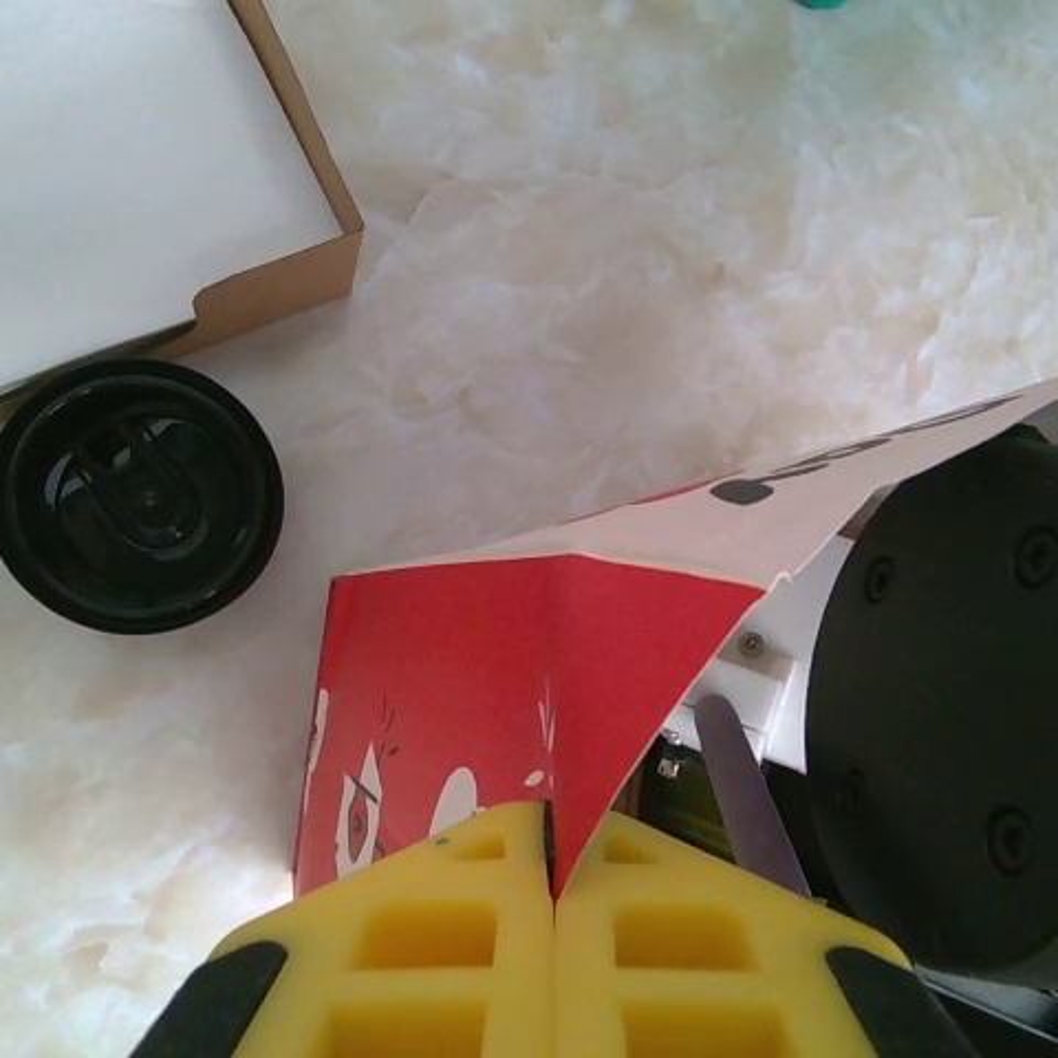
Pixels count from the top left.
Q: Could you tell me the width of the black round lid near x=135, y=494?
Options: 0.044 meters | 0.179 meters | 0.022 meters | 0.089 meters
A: 0.089 meters
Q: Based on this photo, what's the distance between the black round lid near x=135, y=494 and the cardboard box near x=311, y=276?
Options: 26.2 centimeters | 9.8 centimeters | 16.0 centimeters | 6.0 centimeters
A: 9.8 centimeters
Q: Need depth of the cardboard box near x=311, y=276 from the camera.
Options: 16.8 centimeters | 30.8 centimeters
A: 30.8 centimeters
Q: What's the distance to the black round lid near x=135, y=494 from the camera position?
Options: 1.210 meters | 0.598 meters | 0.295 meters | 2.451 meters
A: 0.295 meters
